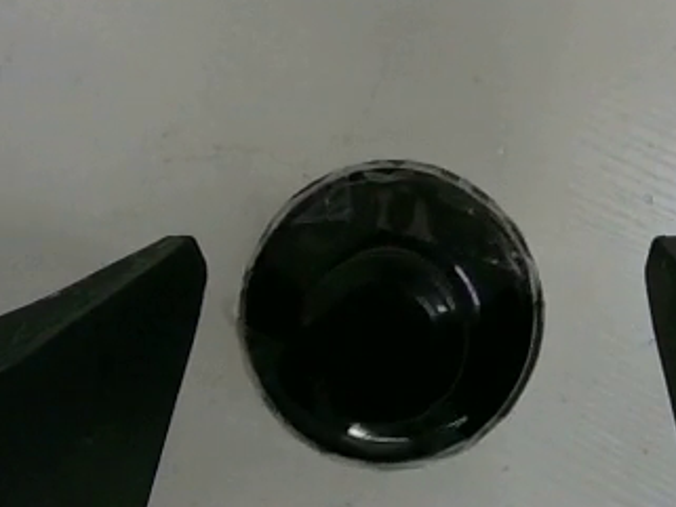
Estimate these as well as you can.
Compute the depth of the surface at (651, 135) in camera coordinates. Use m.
around 0.252 m
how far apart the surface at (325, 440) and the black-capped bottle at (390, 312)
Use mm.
around 30 mm
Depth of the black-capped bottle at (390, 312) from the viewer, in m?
around 0.140 m
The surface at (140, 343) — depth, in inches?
around 5.1 in
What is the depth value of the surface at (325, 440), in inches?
around 6.1 in
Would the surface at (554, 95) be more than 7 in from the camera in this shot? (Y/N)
Y
